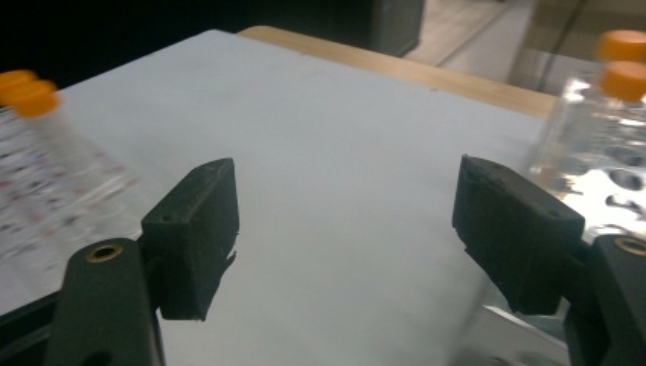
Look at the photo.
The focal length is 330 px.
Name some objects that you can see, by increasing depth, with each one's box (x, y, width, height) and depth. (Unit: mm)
clear bottle with orange cap: [6, 81, 134, 155]; 168 mm
clear bottle with orange cap: [530, 61, 116, 180]; 174 mm

